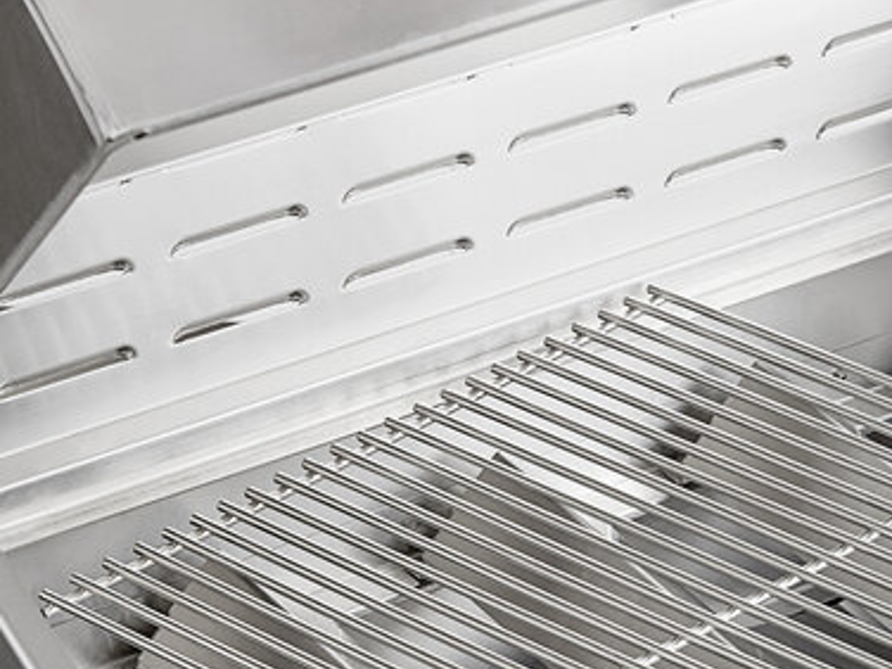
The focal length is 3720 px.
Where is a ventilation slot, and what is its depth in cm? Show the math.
Pixel: (240, 316)
Opposite edges: (174, 338), (309, 297)
Apparent size = √((309 − 174)² + (338 − 297)²) = 141 px
Physical size ≈ 7.5 cm
Depth = focal length × physical size / apparent size = 3720 × 7.5 / 141 = 197.9 cm
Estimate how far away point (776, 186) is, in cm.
219.7
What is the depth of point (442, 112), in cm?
201.3
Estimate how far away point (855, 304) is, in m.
2.256
